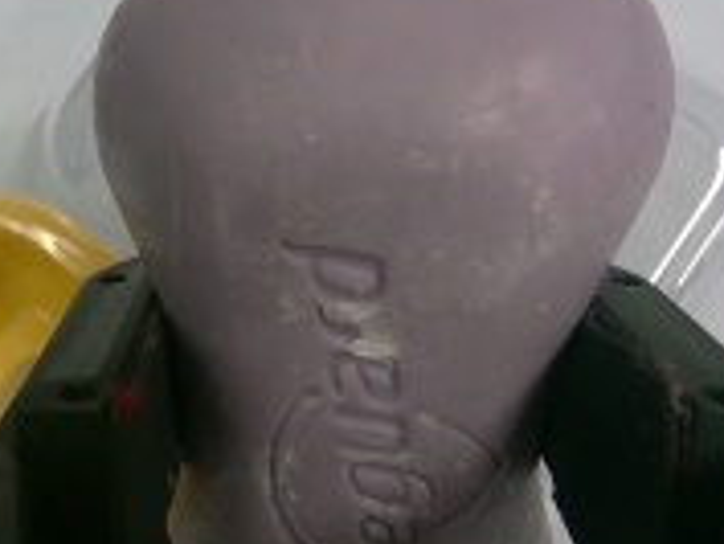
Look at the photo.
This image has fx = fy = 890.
How much distance separates the camera from point (394, 521)?
3.3 in
Give me the depth of point (578, 214).
3.0 in
Camera-to-point (619, 325) range?
3.3 in
